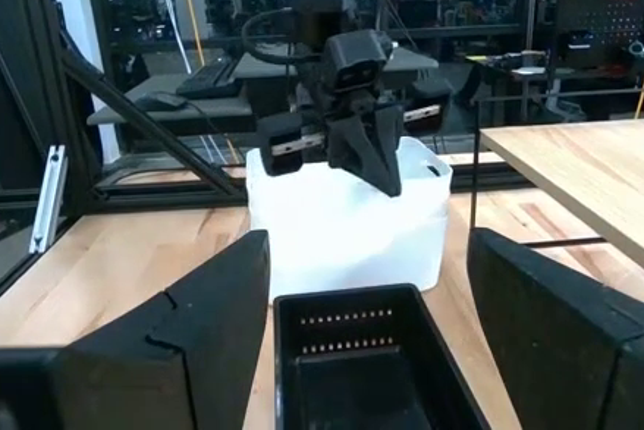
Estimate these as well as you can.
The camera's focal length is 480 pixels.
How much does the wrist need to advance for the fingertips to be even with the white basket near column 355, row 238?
301 millimeters
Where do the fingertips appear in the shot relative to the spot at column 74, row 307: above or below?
above
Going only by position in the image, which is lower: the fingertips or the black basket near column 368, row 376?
the black basket near column 368, row 376
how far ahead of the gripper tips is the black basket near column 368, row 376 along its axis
187 millimeters
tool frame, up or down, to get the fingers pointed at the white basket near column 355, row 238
down
